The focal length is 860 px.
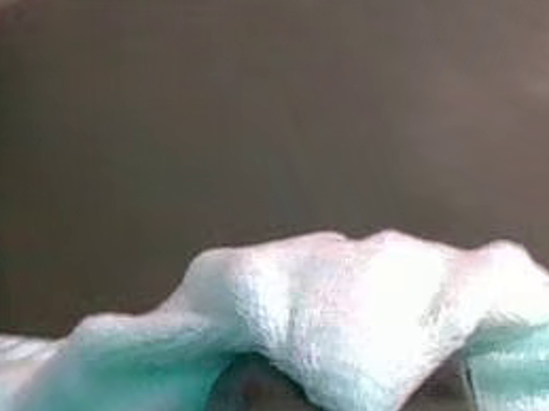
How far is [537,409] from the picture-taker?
0.103 meters

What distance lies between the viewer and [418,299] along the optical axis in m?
0.102

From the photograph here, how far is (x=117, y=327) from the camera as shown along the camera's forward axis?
11.0 cm

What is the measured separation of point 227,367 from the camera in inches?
3.86

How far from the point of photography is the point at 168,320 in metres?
0.106

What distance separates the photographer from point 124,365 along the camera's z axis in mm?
108

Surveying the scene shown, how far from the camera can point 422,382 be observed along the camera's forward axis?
0.088 m
